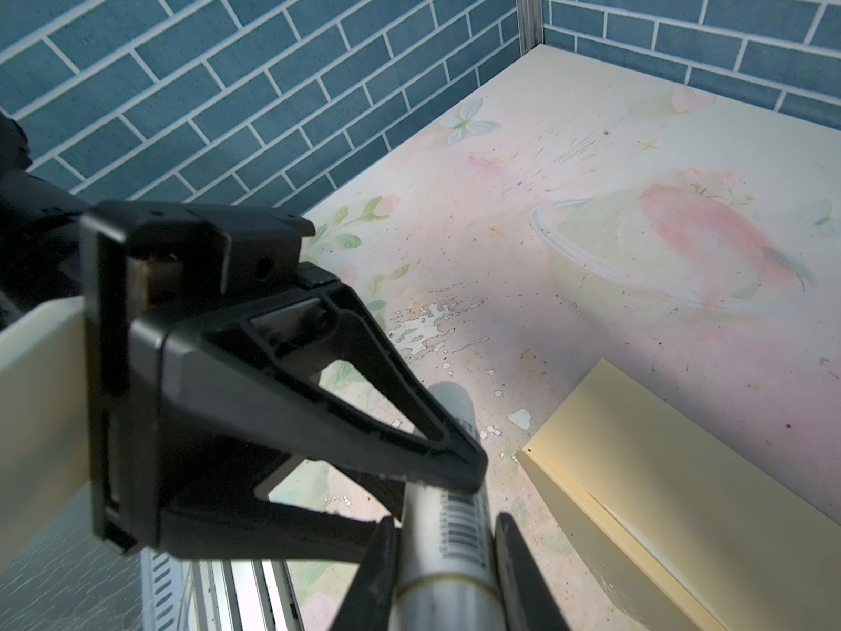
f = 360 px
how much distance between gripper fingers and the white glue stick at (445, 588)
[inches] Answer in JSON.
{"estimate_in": 0.8}
